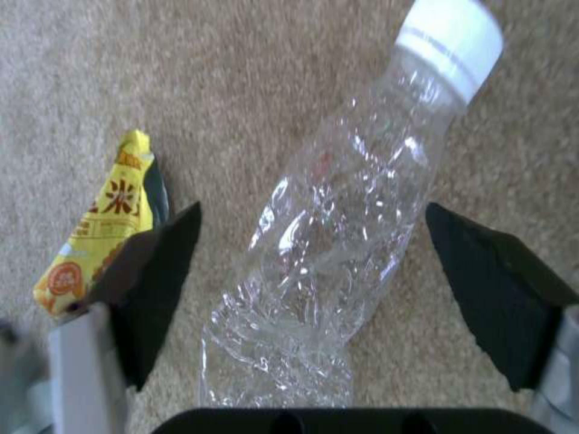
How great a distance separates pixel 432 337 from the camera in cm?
12.0

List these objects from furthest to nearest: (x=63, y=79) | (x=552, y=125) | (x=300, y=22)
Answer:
(x=63, y=79)
(x=300, y=22)
(x=552, y=125)

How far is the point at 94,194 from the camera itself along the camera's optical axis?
195 millimetres

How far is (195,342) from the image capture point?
169 millimetres

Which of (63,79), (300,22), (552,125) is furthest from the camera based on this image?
(63,79)

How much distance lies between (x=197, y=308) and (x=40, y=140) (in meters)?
0.164

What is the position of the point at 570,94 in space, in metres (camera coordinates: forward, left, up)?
(0.098, -0.097, 0.031)

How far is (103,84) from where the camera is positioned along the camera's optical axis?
0.606 ft

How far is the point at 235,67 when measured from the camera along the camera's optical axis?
14.7cm

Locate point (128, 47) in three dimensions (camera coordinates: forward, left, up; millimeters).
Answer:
(175, 98, 77)

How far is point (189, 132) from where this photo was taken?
6.33 inches

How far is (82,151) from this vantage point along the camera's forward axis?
197 mm

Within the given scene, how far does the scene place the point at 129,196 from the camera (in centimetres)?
15.3

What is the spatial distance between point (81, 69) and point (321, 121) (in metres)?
0.171

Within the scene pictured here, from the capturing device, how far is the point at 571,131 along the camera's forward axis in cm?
9.9

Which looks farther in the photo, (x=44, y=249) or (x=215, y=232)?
(x=44, y=249)

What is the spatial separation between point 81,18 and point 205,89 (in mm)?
108

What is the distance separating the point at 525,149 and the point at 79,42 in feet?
0.825

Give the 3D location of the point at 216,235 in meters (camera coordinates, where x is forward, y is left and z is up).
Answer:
(0.158, 0.040, -0.008)

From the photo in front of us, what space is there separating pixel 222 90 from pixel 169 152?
0.143 ft

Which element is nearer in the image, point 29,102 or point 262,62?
point 262,62

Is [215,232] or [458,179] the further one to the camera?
[215,232]

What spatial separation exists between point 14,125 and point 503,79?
0.321m
